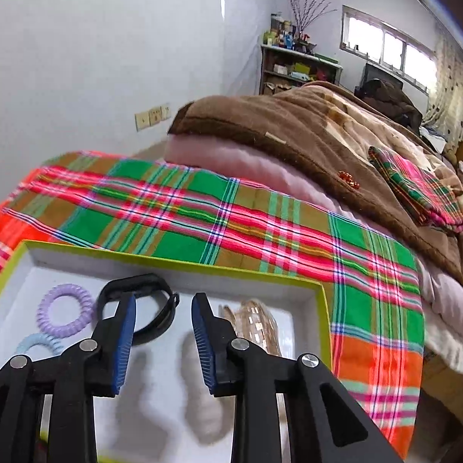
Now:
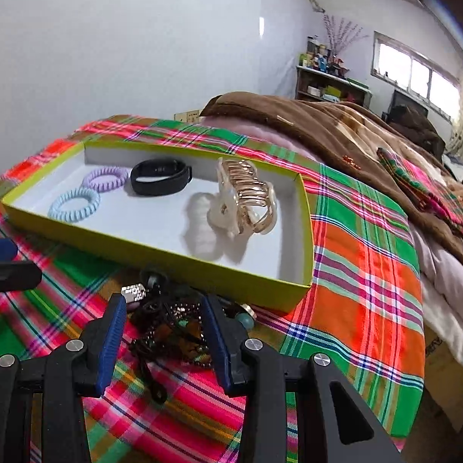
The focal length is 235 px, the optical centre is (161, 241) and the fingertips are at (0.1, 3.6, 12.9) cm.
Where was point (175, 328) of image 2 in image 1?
out of view
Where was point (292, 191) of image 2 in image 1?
[307, 297]
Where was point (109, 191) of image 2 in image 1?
[74, 334]
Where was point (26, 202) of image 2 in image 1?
out of view
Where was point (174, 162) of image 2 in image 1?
[152, 280]
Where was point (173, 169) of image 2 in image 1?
[153, 292]
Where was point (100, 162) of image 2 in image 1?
[55, 266]
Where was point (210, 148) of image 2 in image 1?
[194, 218]
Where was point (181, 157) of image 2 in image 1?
[160, 271]
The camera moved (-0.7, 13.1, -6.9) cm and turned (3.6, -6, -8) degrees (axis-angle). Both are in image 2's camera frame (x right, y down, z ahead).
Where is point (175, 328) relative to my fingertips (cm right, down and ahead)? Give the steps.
Match in image 1: out of view, so can't triangulate
Depth by eye ~ 11.6 cm
Right of the camera ~ 0.7 cm
Down from the camera ~ 4.5 cm
Offset = (right, down, depth) - fingertips = (0.7, 4.5, 11.6) - (0.1, 3.6, 12.9) = (0.6, 0.9, -1.3) cm
Between the fingers? yes
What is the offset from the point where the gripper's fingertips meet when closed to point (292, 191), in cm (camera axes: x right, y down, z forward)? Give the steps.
Match in image 1: (307, 297)
Lens distortion: too large to triangulate
Depth by eye ~ 21.5 cm
Right of the camera ~ 13.7 cm
Down from the camera ~ -5.2 cm
Offset = (right, down, depth) - fingertips = (13.7, -5.2, 21.5) - (0.1, 3.6, 12.9) = (13.6, -8.8, 8.6) cm
Between the fingers? no
